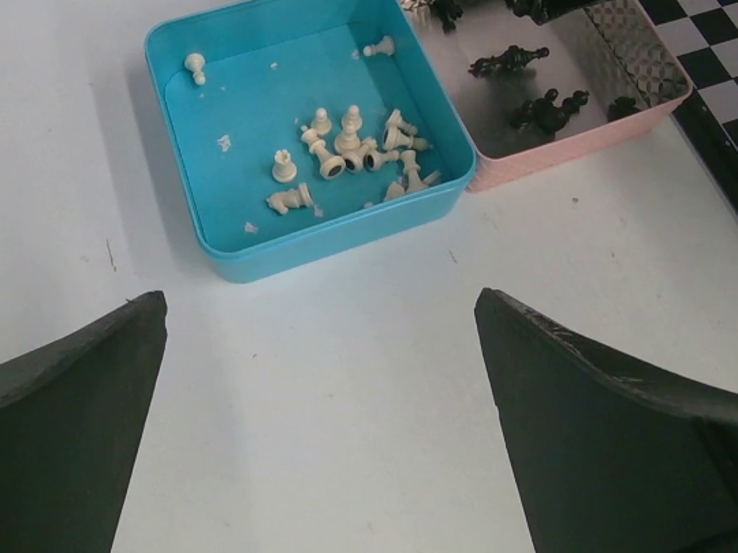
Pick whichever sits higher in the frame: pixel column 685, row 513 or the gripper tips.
the gripper tips
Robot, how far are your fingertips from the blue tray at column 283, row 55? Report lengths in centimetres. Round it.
32 centimeters
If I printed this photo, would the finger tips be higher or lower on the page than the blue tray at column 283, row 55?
lower
